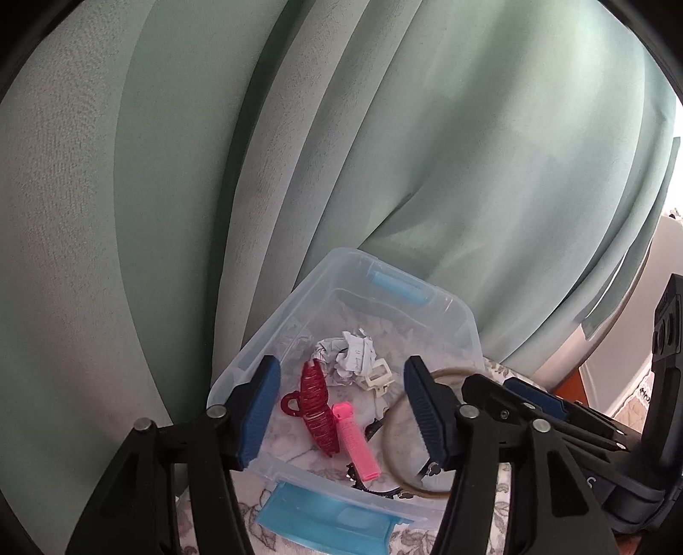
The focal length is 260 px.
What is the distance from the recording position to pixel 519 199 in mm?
310

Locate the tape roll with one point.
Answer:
(395,427)

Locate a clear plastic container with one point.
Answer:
(463, 316)

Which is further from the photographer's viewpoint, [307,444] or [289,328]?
[307,444]

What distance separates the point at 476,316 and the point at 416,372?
42.3 centimetres

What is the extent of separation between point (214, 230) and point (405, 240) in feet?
0.916

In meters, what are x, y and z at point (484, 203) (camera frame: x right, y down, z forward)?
(0.210, -0.132, 0.324)

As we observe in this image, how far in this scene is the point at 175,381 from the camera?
324mm

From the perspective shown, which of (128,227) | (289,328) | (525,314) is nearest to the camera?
(128,227)

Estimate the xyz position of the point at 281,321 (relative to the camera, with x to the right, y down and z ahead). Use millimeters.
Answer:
(-49, 23, 212)

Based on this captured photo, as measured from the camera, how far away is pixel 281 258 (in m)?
0.328

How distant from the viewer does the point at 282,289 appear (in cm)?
36.3

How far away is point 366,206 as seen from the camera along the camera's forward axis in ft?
1.200

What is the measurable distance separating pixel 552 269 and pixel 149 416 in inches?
22.40

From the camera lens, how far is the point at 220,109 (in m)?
0.174

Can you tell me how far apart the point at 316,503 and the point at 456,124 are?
449mm

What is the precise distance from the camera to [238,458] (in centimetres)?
6.0

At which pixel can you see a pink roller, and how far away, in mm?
[357, 440], 262 mm

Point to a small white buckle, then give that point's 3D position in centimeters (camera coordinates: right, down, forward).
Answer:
(376, 378), at (5.3, 12.4, 37.0)

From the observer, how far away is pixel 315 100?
0.181 meters
